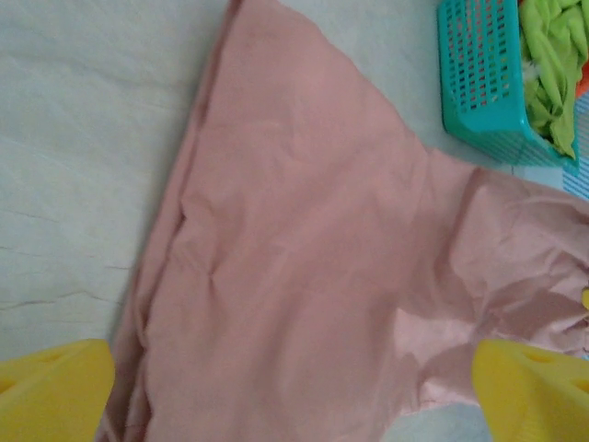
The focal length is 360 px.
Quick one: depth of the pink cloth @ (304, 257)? 11.5in.
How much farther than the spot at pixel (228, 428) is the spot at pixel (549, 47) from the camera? 10.0in.
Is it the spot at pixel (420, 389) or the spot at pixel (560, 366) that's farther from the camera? The spot at pixel (420, 389).
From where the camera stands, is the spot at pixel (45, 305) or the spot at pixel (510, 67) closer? The spot at pixel (45, 305).
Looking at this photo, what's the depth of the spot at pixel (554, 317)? 14.3in.
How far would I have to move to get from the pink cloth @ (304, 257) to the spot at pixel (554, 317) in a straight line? 10.9in.
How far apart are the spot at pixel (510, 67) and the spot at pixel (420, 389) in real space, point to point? 14.7in.
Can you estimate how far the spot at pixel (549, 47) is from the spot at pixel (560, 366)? 22.0in.
